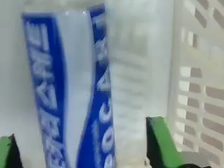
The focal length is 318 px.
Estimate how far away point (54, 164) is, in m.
0.21
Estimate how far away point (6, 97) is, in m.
0.24
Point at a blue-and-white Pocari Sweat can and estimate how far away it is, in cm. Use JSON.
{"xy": [68, 86], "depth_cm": 18.8}
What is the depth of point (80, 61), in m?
0.18
